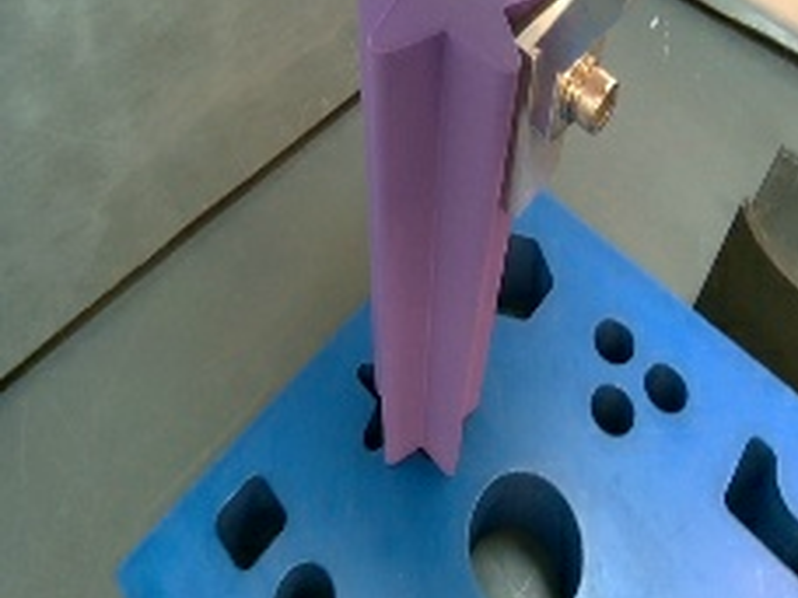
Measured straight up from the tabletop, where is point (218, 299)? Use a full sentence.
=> Measured up from the tabletop, point (218, 299) is at 0 mm.
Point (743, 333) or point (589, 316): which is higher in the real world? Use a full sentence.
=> Of point (743, 333) and point (589, 316), point (589, 316) is higher.
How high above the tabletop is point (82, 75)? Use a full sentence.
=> Point (82, 75) is 71 mm above the tabletop.
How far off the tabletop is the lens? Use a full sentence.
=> The camera is 259 mm above the tabletop.
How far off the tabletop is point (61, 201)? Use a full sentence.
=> Relative to the tabletop, the height of point (61, 201) is 41 mm.
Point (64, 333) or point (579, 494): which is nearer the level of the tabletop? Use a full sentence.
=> Of point (64, 333) and point (579, 494), point (64, 333) is lower.
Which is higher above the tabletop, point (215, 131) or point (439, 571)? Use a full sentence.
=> The one that's higher is point (439, 571).
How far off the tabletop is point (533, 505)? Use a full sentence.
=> Point (533, 505) is 29 mm above the tabletop.
